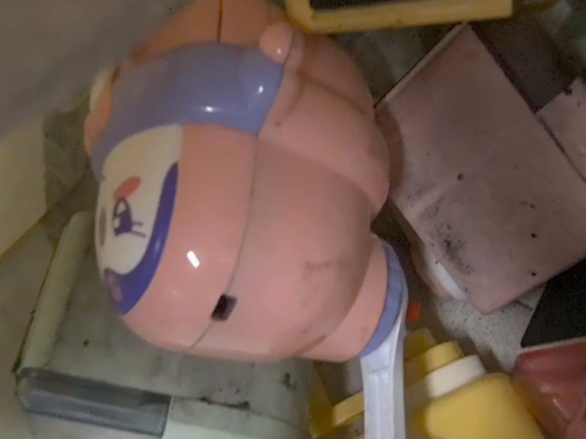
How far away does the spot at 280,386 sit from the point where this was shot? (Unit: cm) 15 centimeters.
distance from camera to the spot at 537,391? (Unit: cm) 16 centimeters.
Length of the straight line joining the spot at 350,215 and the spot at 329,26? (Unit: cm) 4 centimeters.
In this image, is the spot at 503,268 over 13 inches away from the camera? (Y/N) N.
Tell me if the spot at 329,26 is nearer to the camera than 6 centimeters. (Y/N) N.
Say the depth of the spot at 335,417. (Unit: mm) 159 millimeters.
